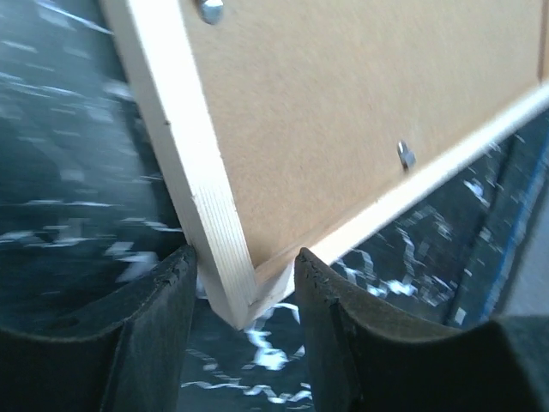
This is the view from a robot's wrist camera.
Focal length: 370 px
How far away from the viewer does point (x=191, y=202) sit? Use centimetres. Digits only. 12.5
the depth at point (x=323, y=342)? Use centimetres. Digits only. 9.4
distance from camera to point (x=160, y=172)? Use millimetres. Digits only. 134
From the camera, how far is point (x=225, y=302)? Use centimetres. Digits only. 14.9
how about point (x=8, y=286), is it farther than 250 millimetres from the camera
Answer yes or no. No.
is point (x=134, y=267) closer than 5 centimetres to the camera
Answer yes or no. No.
